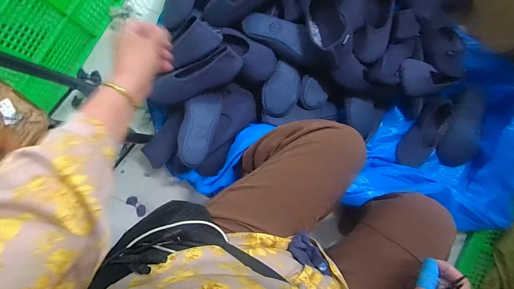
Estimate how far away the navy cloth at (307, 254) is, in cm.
40.1
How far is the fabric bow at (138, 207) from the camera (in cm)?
85.6
